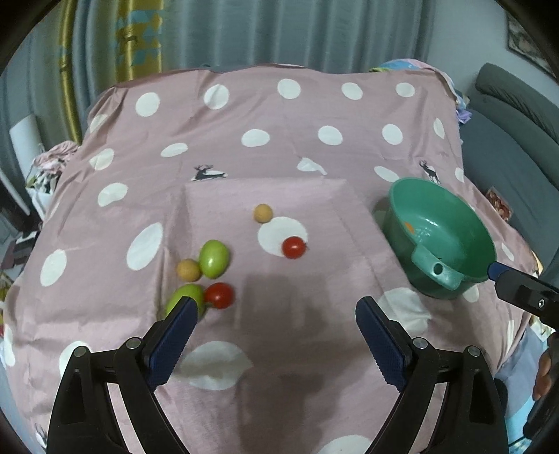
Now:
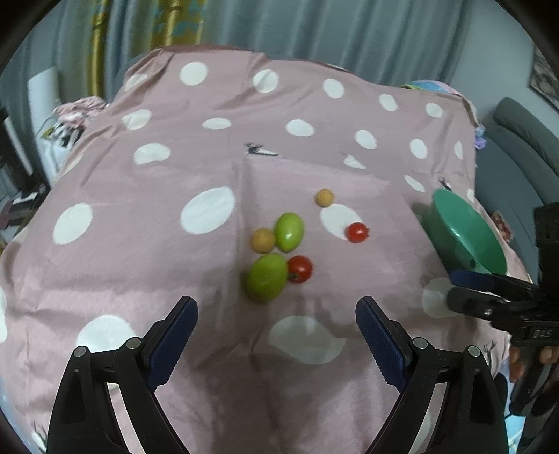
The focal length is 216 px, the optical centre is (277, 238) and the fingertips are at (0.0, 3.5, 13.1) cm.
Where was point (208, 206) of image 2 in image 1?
[144, 243]
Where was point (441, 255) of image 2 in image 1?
[401, 260]
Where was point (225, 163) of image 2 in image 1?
[166, 196]
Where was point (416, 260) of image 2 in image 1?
[366, 270]
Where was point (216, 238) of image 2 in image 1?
[145, 274]
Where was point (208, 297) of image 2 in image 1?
[135, 327]
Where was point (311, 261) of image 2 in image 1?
[234, 286]
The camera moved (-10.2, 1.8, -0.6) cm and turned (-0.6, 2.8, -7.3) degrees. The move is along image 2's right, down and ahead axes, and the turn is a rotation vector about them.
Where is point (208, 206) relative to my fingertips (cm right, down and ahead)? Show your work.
In image 1: (144, 243)
Lens distortion: too large to triangulate
Depth ≈ 23.7 cm
Right of the camera ≈ -7.9 cm
Down from the camera ≈ -3.6 cm
From the fingertips = (right, down, depth) - fingertips = (-7.9, -3.6, 23.7) - (0.0, 3.5, 13.1) = (-7.9, -7.1, 10.6) cm
Would closing now pinch that exact spot? no
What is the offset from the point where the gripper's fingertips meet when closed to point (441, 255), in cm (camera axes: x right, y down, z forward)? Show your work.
In image 1: (401, 260)
Lens distortion: too large to triangulate
Depth ≈ 24.7 cm
Right of the camera ≈ 23.9 cm
Down from the camera ≈ 2.5 cm
From the fingertips = (right, down, depth) - fingertips = (23.9, 2.5, 24.7) - (0.0, 3.5, 13.1) = (23.9, -1.0, 11.6) cm
Would closing now pinch that exact spot? no
